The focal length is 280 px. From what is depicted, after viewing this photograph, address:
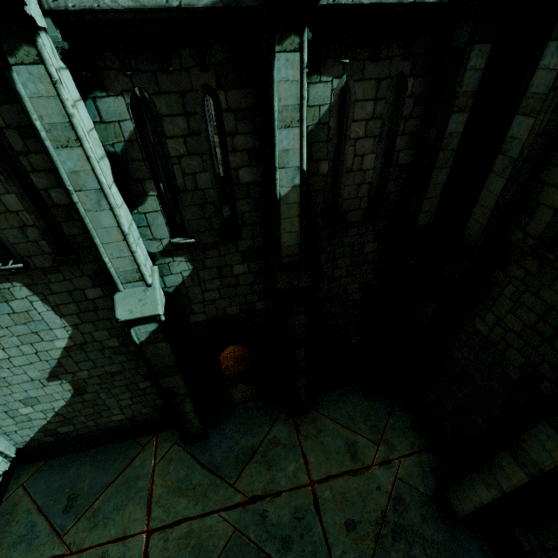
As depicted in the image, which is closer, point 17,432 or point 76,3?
point 76,3

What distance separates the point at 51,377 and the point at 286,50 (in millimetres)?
8588

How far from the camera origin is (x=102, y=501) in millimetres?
7445

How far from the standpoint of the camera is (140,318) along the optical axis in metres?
5.50

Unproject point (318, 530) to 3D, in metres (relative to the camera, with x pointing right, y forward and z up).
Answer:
(0.97, 6.86, -6.18)

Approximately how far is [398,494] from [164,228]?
878 cm

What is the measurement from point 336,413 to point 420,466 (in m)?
2.60

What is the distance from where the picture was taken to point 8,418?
7.38m

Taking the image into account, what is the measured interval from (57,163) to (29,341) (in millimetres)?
4500

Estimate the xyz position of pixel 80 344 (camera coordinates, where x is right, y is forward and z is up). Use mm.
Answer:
(-4679, 6582, -1553)

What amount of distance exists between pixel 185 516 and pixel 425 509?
20.1 ft

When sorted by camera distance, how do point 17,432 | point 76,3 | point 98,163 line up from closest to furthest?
point 76,3 → point 98,163 → point 17,432

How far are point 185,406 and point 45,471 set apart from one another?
4730 millimetres

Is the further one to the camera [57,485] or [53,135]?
[57,485]

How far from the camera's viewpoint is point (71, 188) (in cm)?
421

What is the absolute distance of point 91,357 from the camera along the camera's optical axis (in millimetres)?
6852

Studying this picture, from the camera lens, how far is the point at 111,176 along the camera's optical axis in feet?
14.8

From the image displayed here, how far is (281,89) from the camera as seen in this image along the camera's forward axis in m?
4.05

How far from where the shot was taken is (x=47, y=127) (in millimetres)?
3727

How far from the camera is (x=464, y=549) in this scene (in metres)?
6.51

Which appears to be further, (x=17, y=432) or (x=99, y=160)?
(x=17, y=432)

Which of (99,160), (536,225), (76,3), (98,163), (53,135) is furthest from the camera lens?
(536,225)

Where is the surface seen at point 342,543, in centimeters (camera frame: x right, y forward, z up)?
(151, 666, -632)
